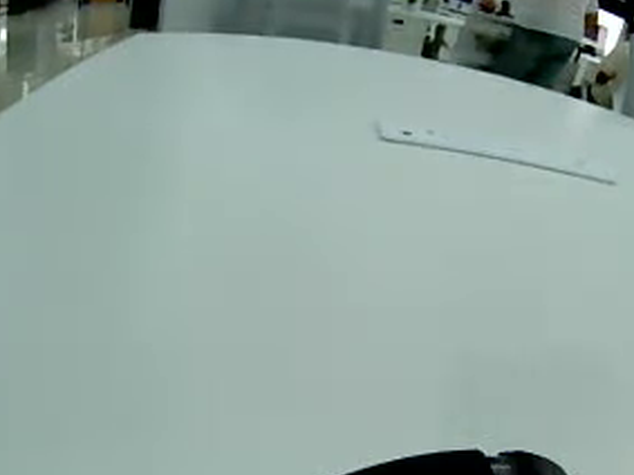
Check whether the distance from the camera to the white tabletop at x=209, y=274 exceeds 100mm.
yes

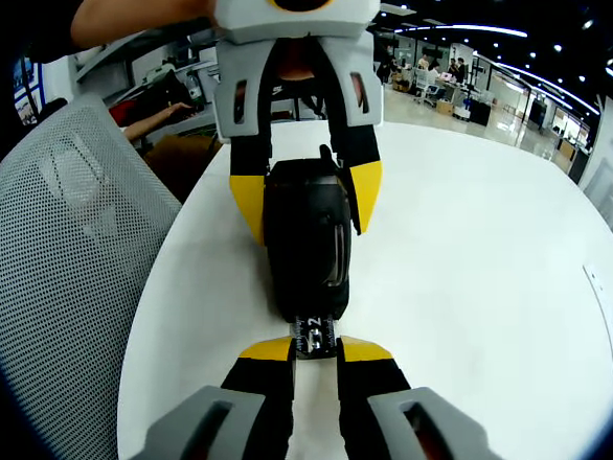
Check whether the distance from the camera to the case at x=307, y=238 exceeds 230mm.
no

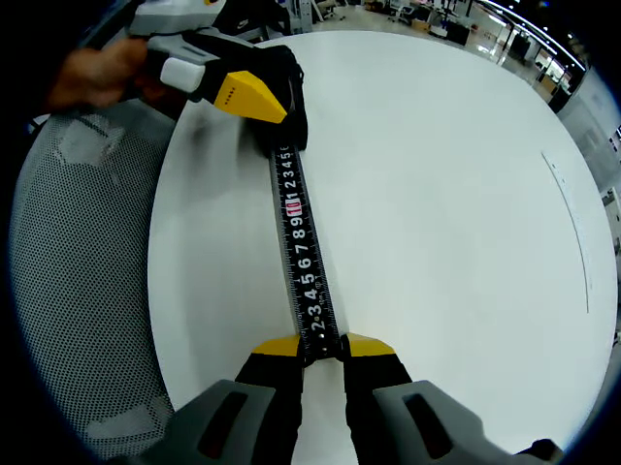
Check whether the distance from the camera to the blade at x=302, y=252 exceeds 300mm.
no

